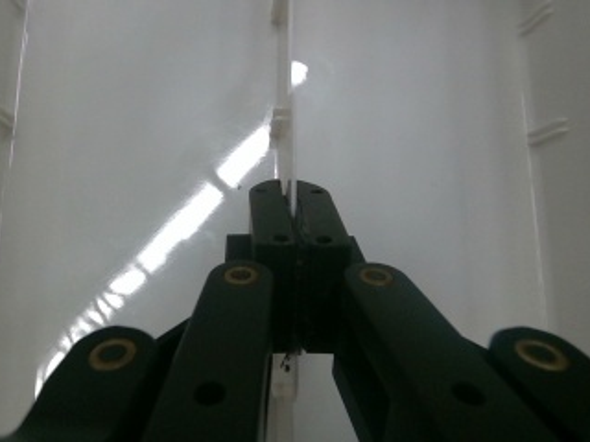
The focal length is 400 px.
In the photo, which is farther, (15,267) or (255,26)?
(255,26)

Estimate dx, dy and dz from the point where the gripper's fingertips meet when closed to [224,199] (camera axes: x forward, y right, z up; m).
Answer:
(0.025, -0.019, 0.003)

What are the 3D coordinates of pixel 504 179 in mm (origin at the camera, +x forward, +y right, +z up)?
(150, 75, 15)

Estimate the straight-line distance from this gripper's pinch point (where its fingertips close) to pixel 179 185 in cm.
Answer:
4.2

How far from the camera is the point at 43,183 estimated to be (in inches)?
4.57

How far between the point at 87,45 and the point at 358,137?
98 millimetres

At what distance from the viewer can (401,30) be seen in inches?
5.69

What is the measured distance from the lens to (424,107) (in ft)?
0.476

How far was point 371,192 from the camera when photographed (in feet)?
0.462

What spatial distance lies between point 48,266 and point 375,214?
0.107 meters

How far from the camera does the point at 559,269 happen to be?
0.488 feet

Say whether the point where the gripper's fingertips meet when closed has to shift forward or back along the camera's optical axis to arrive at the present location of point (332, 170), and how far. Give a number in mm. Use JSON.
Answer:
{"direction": "forward", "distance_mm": 31}

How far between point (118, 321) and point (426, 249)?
0.342 ft

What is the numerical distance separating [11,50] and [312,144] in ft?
0.328

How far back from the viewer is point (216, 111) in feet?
0.439

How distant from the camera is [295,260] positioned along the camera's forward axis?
0.082 metres

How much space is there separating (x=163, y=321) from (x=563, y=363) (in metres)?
0.097

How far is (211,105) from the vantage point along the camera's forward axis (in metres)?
0.133

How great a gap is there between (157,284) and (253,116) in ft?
0.211

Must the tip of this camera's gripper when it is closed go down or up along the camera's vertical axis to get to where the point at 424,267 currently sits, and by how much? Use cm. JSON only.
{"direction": "down", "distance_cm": 2.1}

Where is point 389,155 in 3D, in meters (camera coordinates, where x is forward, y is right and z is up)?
(0.142, 0.033, 0.023)

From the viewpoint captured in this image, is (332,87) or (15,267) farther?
(332,87)

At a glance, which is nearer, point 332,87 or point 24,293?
point 24,293

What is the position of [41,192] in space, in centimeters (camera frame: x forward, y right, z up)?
(11.6, -7.8, 0.9)

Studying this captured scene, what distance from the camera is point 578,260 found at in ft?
0.473
